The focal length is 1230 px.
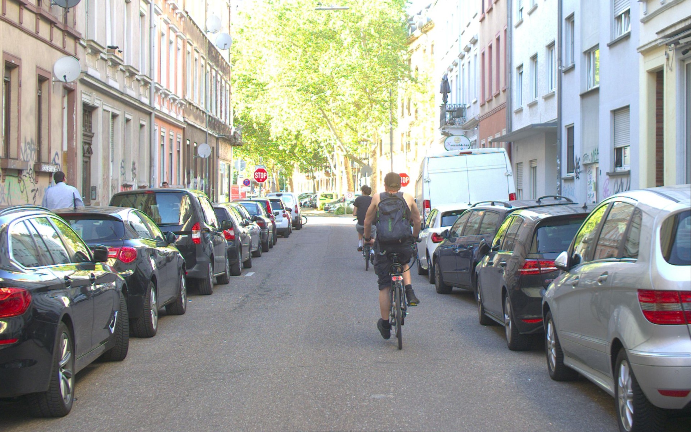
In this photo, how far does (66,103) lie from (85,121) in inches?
79.9

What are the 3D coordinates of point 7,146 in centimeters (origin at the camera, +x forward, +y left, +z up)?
(2245, 612, 118)

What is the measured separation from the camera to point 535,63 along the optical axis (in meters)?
37.4

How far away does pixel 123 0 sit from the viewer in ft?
112

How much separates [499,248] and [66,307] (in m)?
7.60

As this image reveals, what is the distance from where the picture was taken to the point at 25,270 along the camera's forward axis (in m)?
7.92

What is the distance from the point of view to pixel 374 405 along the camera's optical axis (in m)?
9.07

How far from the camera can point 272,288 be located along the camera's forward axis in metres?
20.7

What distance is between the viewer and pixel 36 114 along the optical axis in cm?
2462

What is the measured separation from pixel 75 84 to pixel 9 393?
825 inches

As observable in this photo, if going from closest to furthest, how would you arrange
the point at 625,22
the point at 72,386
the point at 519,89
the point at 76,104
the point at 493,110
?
1. the point at 72,386
2. the point at 625,22
3. the point at 76,104
4. the point at 519,89
5. the point at 493,110

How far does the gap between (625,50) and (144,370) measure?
55.1ft

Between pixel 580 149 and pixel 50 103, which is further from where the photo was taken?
pixel 580 149

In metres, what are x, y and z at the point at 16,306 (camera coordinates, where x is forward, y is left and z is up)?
(7.76, 2.05, -0.59)

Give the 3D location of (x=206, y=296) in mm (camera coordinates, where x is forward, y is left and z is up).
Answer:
(19476, 2155, -1335)

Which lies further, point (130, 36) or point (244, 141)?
point (244, 141)

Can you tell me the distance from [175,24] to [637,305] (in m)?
37.8

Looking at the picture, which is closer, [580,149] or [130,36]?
[580,149]

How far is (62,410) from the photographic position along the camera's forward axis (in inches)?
330

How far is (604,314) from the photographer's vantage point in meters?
8.30

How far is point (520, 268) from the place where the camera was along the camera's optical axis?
12.4m

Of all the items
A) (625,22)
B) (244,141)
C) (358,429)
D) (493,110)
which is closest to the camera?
(358,429)

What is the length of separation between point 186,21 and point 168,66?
207 inches
